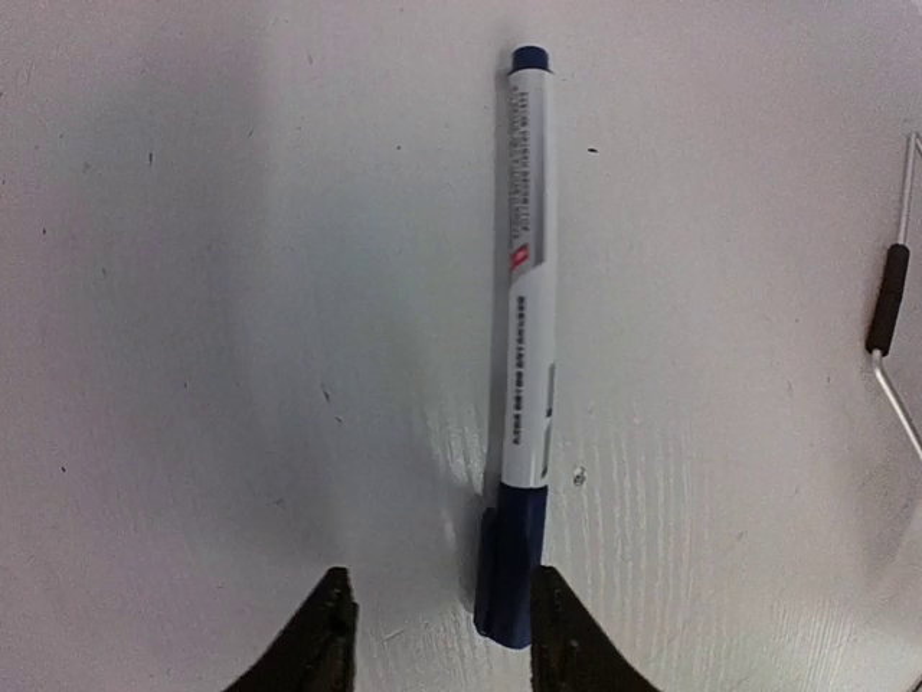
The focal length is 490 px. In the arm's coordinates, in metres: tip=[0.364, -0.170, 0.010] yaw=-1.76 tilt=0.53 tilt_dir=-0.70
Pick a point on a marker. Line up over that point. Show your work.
Marker: at (526, 332)
Going straight down, the gripper lands at: (432, 557)
Gap right in the picture ≈ 0.020 m
Gap up in the picture ≈ 0.053 m
Picture right, in the arm's axes = (cos(yaw), sin(yaw)) = (cos(-1.76), sin(-1.76)) = (-0.188, -0.982)
Picture up, in the arm's axes = (-sin(yaw), cos(yaw)) = (0.982, -0.188)
Move = gap right × picture right + gap up × picture up = 0.020 × (-0.188, -0.982) + 0.053 × (0.982, -0.188) = (0.048, -0.030) m
Target = tip + move = (0.364, -0.170) + (0.048, -0.030) = (0.412, -0.200) m
Length of the move = √(0.048² + (-0.030)²) = 0.057 m
Lined up already (within 0.02 m)? 0.057 ≥ 0.02, so no
